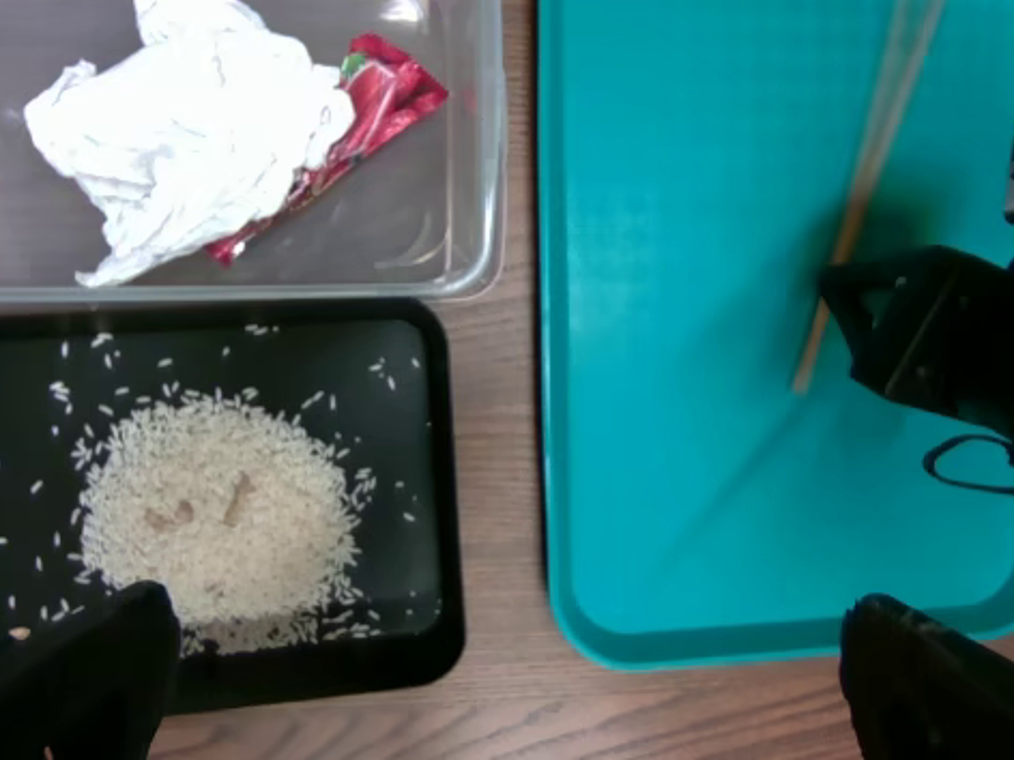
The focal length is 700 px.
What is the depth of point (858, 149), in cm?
38.5
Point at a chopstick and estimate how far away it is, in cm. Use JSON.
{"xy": [881, 123], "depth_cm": 38.6}
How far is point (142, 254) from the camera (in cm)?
27.2
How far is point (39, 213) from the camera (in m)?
0.334
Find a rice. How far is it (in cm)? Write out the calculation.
Pixel: (245, 548)
Endpoints: (81, 534), (354, 517)
Size in pixels = sqrt((354 - 81)^2 + (534 - 517)^2) = 274 px
Actual size: about 13.3 cm
Distance from the camera = focal length * actual size / size in pixels = 700 * 13.3 / 274 = 34.0 cm
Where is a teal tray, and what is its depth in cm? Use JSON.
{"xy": [748, 509], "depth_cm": 38.9}
